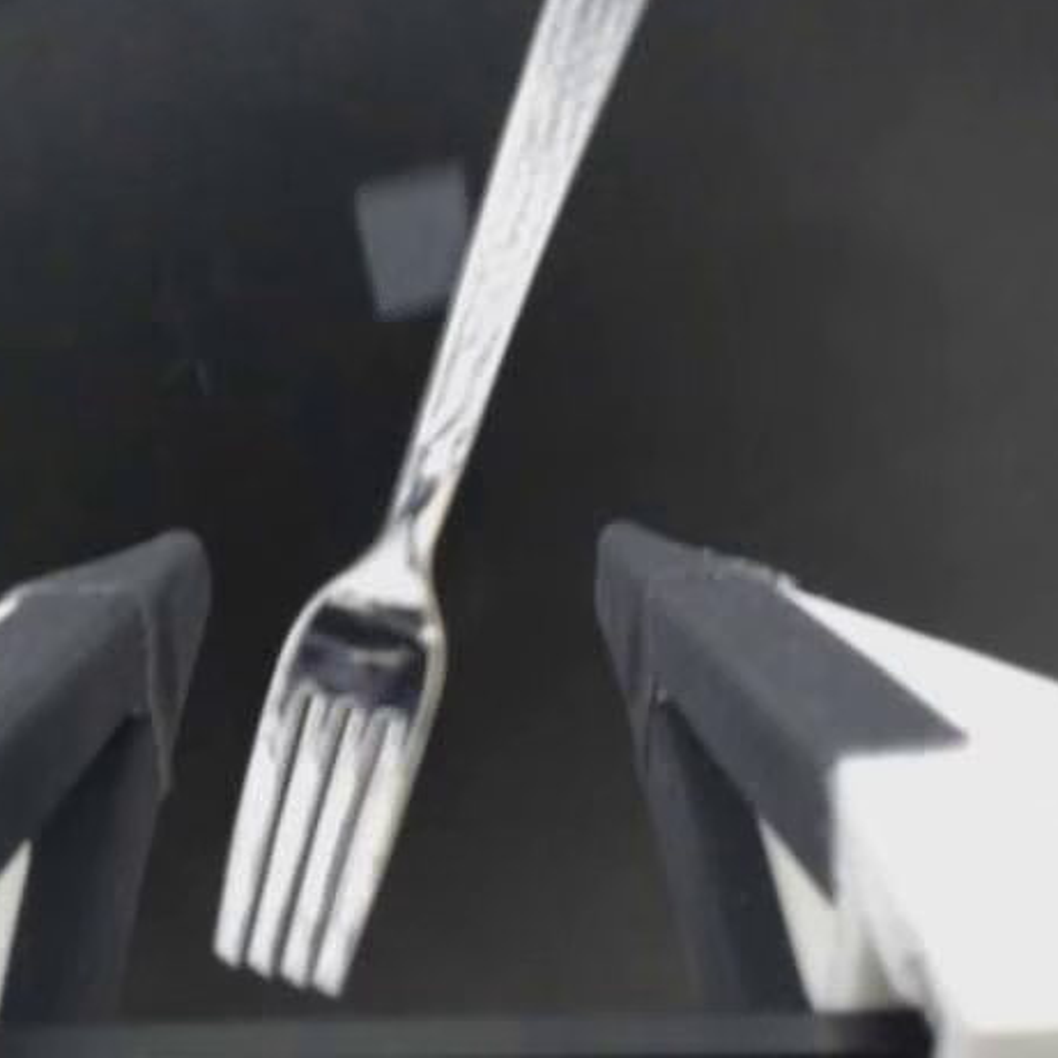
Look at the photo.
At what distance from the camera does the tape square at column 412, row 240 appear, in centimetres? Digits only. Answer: 24.7
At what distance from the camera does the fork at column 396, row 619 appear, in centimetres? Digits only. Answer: 24.9
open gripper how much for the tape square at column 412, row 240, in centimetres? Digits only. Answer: 1.8
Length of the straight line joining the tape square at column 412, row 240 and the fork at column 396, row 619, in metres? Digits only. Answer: 0.064
